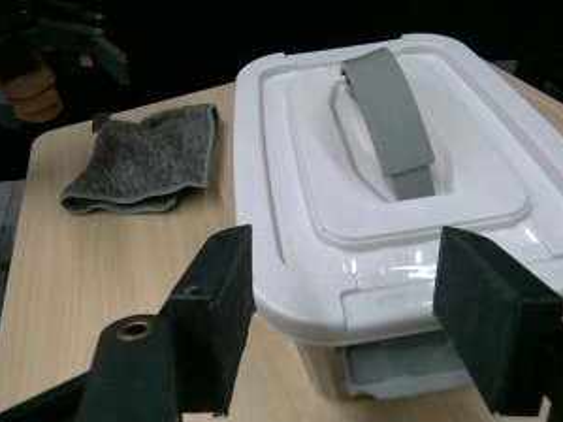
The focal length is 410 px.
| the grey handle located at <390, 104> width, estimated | 0.025 m |
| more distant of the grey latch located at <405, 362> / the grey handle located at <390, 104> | the grey handle |
